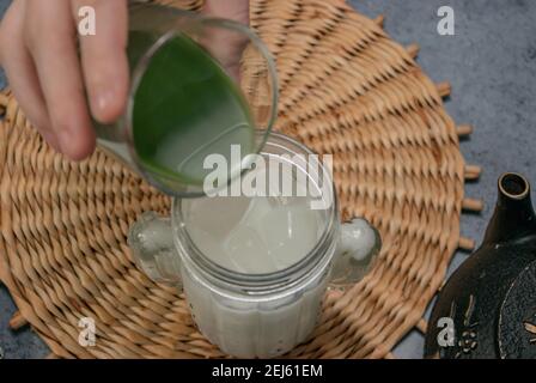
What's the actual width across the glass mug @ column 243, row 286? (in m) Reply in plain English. The breadth of the glass mug @ column 243, row 286 is about 0.109 m.
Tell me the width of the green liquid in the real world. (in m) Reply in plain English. A grasp on the green liquid requires a jaw opening of about 0.048 m.
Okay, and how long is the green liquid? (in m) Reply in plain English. The overall length of the green liquid works out to 0.067 m.
